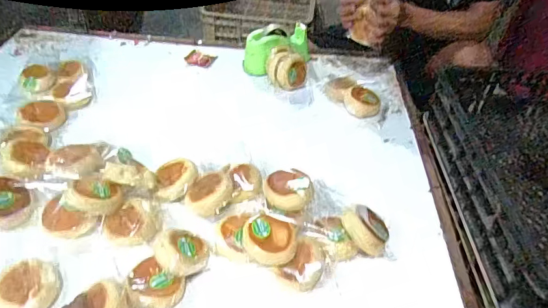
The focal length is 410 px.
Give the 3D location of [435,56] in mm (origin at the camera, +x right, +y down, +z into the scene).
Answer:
(459, -276, 1162)

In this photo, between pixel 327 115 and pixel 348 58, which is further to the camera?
pixel 348 58

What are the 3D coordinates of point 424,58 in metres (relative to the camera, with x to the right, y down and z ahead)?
(0.439, -0.280, 1.194)

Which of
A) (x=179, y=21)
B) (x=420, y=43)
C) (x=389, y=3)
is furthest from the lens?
(x=179, y=21)

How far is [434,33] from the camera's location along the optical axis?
3.888 feet

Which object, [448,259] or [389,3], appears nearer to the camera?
[448,259]

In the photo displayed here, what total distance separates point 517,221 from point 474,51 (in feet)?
1.879

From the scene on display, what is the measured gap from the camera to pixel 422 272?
27.59 inches

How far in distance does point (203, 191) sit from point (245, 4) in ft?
4.611

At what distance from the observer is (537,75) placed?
1077 millimetres

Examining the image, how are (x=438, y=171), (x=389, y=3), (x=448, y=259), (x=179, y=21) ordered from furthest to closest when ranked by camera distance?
(x=179, y=21)
(x=389, y=3)
(x=438, y=171)
(x=448, y=259)

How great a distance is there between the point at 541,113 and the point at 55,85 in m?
1.282

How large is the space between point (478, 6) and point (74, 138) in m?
1.079

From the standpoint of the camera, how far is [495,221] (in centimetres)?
69.2

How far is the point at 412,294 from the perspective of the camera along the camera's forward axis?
2.220ft

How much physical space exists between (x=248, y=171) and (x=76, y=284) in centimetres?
35.7

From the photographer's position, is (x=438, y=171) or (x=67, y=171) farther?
(x=438, y=171)

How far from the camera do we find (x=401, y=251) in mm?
725

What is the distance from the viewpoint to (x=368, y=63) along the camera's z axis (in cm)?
130.0

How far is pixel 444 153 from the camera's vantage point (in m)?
0.951

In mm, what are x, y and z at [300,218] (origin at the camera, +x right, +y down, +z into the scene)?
(47, 113, 725)

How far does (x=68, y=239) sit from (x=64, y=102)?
442 millimetres

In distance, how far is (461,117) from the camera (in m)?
0.903
